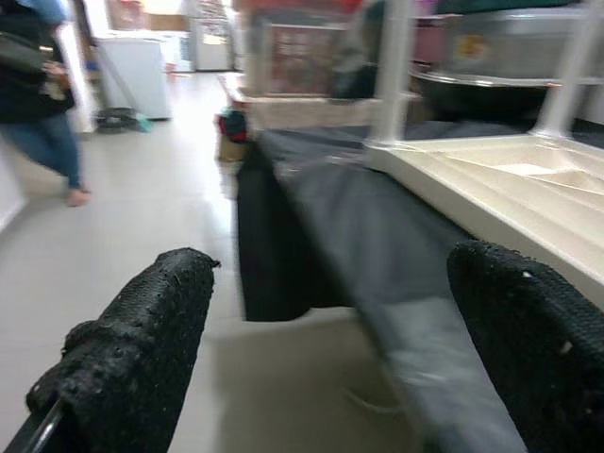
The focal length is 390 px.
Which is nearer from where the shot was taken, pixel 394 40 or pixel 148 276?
pixel 148 276

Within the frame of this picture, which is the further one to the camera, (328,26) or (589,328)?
(328,26)

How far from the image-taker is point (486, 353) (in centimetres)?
8.4

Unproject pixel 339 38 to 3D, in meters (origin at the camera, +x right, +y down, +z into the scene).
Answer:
(0.111, -0.523, 1.041)

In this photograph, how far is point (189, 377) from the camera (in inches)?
3.18

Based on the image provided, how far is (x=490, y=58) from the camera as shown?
0.849 m

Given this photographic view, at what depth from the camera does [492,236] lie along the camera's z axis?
0.349 metres

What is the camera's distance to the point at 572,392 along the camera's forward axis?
5.9 centimetres

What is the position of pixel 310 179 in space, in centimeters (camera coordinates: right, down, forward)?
(1.5, -6.6, 54.2)

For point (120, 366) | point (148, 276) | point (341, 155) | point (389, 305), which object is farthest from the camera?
point (341, 155)

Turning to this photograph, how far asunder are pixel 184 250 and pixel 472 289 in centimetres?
7.1

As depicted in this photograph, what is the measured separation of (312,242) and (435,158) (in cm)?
23.9

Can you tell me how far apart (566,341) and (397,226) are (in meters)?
0.373

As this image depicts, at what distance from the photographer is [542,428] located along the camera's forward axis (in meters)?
0.065

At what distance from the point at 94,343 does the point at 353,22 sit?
114.6cm

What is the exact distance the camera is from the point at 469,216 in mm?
381

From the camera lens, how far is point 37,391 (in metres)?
0.054

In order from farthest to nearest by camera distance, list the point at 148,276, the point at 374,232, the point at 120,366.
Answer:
the point at 374,232 > the point at 148,276 > the point at 120,366

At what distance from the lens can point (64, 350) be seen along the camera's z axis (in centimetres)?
6.2

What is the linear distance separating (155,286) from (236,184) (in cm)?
73.2

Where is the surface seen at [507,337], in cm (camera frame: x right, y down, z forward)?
(4.2, 2.2, 7.5)

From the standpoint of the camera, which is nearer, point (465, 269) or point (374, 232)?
point (465, 269)

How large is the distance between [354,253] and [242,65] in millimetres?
856
